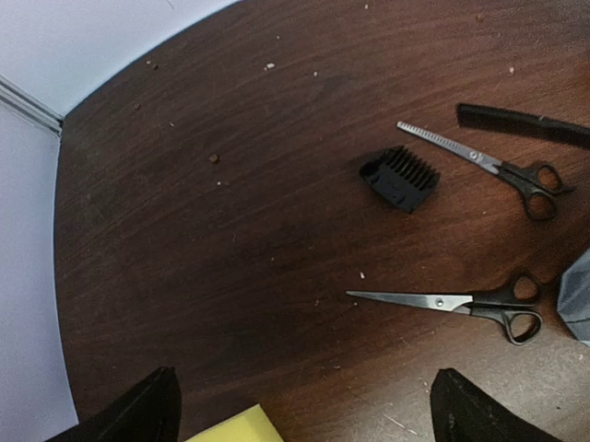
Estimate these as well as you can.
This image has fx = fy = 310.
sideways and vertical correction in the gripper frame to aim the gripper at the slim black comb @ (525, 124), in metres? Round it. The alignment correction needed for the slim black comb @ (525, 124) in the tool frame is 0.19 m right and 0.08 m up.
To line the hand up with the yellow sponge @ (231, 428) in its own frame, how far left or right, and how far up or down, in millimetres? To line the gripper up with the yellow sponge @ (231, 428) in its own frame, it should move 53 mm left and 120 mm down.
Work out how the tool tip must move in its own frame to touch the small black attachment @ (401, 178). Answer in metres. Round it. The fingertips will meet the small black attachment @ (401, 178) after a gripper-frame move of 0.07 m right, 0.03 m up and 0.16 m forward.
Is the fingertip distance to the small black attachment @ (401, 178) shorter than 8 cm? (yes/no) no
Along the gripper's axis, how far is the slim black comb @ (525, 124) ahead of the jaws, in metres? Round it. The slim black comb @ (525, 124) is 0.17 m ahead.
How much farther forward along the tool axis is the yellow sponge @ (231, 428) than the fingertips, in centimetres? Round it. About 5 cm along the axis.
